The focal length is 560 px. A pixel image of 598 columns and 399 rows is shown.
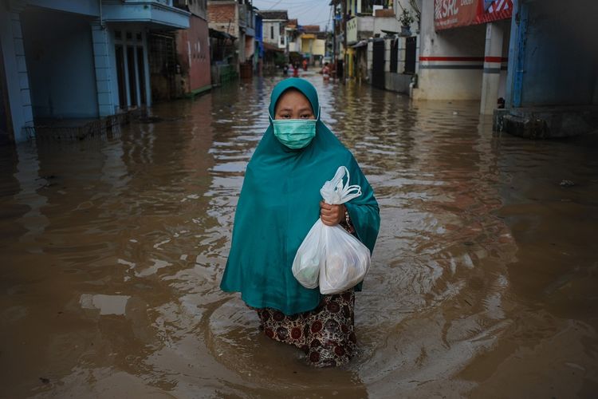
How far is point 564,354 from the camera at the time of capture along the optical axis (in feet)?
10.2

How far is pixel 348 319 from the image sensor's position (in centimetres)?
296

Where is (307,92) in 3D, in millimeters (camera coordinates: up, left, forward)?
(549, -43, 2852)

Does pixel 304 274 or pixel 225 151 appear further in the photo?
pixel 225 151

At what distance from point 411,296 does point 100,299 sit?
7.13ft

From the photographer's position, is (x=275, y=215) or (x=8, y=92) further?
(x=8, y=92)

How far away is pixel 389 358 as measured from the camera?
312 centimetres

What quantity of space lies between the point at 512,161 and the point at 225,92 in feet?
62.0

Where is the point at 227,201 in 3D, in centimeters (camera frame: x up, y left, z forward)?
(-2, 82, 641)

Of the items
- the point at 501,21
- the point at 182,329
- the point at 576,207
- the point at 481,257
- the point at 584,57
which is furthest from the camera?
the point at 501,21

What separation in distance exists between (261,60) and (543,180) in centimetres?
4832

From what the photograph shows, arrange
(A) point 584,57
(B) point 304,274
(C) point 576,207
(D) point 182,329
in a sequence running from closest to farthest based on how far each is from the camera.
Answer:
1. (B) point 304,274
2. (D) point 182,329
3. (C) point 576,207
4. (A) point 584,57

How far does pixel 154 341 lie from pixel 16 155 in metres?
7.12

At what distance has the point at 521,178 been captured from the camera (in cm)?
738

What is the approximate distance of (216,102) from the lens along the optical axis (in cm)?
2034

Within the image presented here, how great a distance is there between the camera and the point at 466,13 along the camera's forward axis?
1648 cm

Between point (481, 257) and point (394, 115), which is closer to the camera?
point (481, 257)

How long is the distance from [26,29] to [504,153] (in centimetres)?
1150

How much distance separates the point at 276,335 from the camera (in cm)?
324

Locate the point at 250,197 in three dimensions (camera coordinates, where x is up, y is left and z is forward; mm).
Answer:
(11, 259, 2990)

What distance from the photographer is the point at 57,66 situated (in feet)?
46.7

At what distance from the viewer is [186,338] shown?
3.37 meters

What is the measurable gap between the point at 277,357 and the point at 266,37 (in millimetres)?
66096
